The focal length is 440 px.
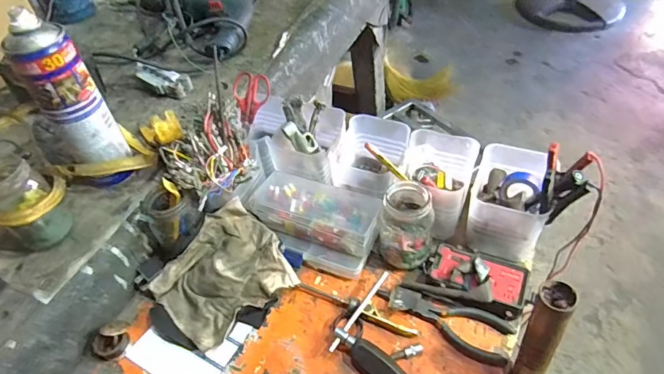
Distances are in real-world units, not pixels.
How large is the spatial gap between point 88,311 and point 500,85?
1.461 meters

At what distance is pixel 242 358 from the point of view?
0.484 metres

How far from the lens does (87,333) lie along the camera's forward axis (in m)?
0.506

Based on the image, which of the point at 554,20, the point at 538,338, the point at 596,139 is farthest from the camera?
the point at 554,20

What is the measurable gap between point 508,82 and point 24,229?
151.2 cm

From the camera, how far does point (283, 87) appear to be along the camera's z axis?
2.534 ft

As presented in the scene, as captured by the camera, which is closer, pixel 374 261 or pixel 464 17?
pixel 374 261

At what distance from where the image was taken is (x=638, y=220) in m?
1.156

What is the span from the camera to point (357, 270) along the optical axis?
0.531 metres

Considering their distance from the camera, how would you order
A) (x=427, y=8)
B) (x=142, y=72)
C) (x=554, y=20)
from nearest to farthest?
(x=142, y=72), (x=554, y=20), (x=427, y=8)

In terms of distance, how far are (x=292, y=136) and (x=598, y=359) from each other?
813 mm

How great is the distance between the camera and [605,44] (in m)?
1.721

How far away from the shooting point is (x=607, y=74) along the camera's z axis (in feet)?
5.185

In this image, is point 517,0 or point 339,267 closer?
point 339,267

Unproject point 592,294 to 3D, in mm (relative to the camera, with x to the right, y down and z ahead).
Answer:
(611, 251, 1036)

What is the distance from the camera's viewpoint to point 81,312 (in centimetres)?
49.4

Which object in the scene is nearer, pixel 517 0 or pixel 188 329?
pixel 188 329

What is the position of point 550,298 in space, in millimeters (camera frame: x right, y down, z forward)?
(176, 89, 354)

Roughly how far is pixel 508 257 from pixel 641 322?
25.06 inches

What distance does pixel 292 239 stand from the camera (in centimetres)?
56.3

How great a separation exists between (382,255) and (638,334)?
721 millimetres

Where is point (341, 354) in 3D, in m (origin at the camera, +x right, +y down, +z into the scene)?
(0.011, 0.182, 0.479)

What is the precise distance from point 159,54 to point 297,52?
25.3 cm
